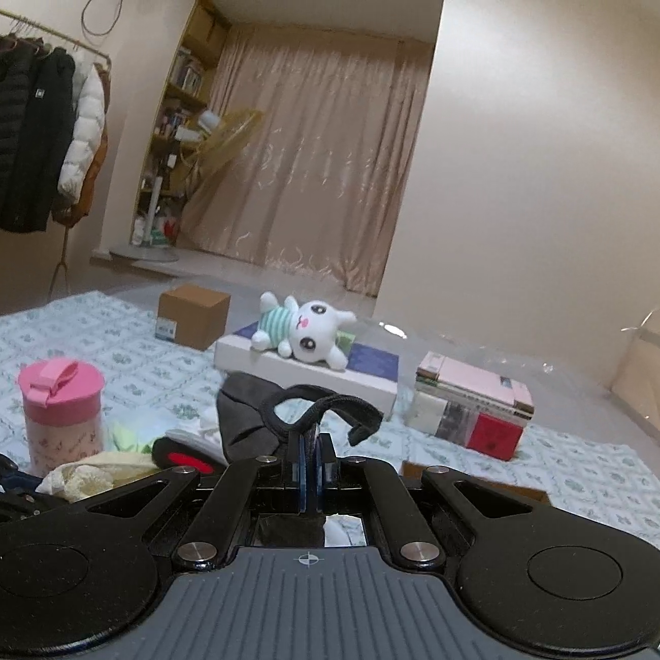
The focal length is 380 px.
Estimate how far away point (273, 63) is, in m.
2.000
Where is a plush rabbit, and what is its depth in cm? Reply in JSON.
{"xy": [304, 333], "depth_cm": 69.9}
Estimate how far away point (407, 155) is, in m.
1.951
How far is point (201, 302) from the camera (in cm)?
79.7
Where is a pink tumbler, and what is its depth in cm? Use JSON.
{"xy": [61, 390], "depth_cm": 28.7}
